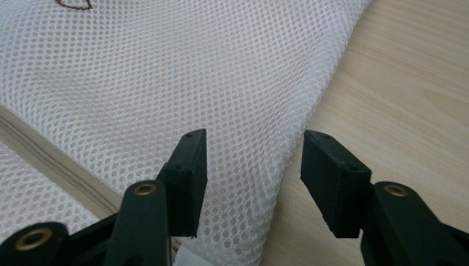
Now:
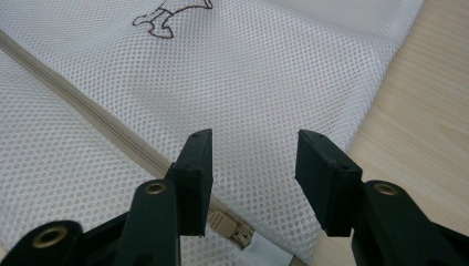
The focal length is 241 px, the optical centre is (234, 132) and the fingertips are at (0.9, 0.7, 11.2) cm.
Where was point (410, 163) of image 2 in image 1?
[389, 139]
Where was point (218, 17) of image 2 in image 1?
out of view
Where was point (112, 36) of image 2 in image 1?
[11, 10]
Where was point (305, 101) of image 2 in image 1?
[256, 73]
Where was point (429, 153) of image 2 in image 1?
[411, 125]
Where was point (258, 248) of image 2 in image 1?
out of view
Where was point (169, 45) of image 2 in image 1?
[86, 18]
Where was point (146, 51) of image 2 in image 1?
[53, 26]
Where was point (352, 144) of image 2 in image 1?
[312, 121]
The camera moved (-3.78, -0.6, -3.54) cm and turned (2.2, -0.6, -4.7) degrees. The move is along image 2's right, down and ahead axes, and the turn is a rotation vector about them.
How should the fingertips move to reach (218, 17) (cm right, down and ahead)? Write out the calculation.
Match in image 1: out of view, so can't triangulate
Estimated depth ≈ 22.7 cm
Right of the camera = (x − centre x) × depth / focal length = (218 − 234) × 22.7 / 241 = -1.5 cm
Down from the camera = (y − centre y) × depth / focal length = (17 − 132) × 22.7 / 241 = -10.8 cm
Offset = (right, down, depth) − fingertips = (-1.5, -10.8, 22.7) − (0.9, 0.7, 11.2) = (-2.4, -11.5, 11.5) cm
Between the fingers? no
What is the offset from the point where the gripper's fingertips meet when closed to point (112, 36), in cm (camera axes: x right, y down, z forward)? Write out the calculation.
Match in image 1: (11, 10)
Lens distortion: small
With the camera's turn undone = (11, 10) rotated by (-2.2, 0.6, 4.7) degrees = (30, 5)
Parallax in x = 30 − 112 = -82 px
Pixels from centre = 30 − 234 = -204 px
Depth = (focal length × move right − pixels from centre × move ahead) / parallax = (241 × (-3.78) − (-204) × (-3.54)) / (-82) = (-910.98 − 722.16) / (-82) = -1633.14 / (-82) = 19.9 cm
Right of the camera = (x − centre x) × depth / focal length = (112 − 234) × 19.9 / 241 = -10.1 cm
Down from the camera = (y − centre y) × depth / focal length = (36 − 132) × 19.9 / 241 = -7.9 cm
Offset = (right, down, depth) − fingertips = (-10.1, -7.9, 19.9) − (0.9, 0.7, 11.2) = (-11.0, -8.6, 8.7) cm
Between the fingers? no
